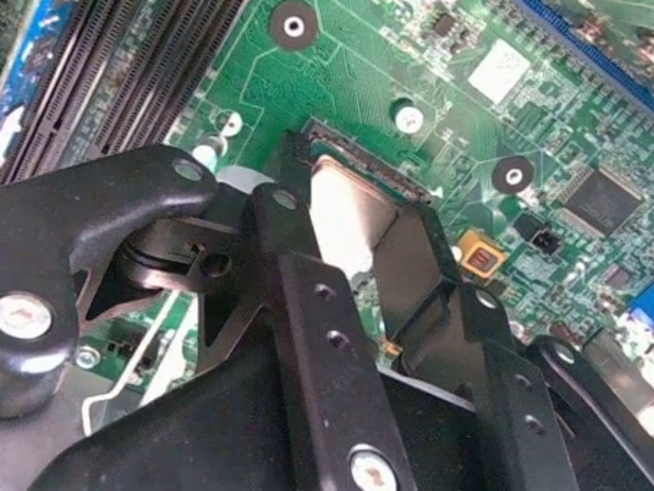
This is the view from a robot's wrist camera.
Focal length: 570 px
Q: Tell me the distance from the viewpoint to pixel (218, 113). I need it in millimetres. A rough figure will do. Answer in a sentence.
A: Seen from the camera, pixel (218, 113) lies at a depth of 147 millimeters.
Q: Could you estimate how far pixel (293, 234) is from the camera in millimetres? A rough figure will do. Answer in a sentence.
A: In this image, the depth of pixel (293, 234) is roughly 105 millimeters.
Q: Which sits closer to the camera, pixel (374, 168) or pixel (205, 251), in this frame? Answer in a sentence.
A: Of pixel (374, 168) and pixel (205, 251), the lower depth value goes to pixel (205, 251).
Q: Find the distance between pixel (217, 0) and the camera. I need it in millimetres. A rough figure will do. Answer in a sentence.
A: The camera is separated from pixel (217, 0) by 129 millimeters.
Q: Estimate the camera's range to pixel (52, 218). I need it in millimetres. A rough figure will do. Answer in a sentence.
A: The camera sees pixel (52, 218) at a depth of 82 millimeters.
Q: Guess how far pixel (286, 179) is from the lens. I need it in millimetres. A rough figure will do. Answer in a sentence.
A: Measured from the camera, pixel (286, 179) is 123 millimeters away.
Q: Please determine how far apart pixel (218, 113) and pixel (293, 234) are. I need it in millimetres. A rough figure will do. Answer in a sentence.
A: The 3D distance between pixel (218, 113) and pixel (293, 234) comes to 57 millimeters.
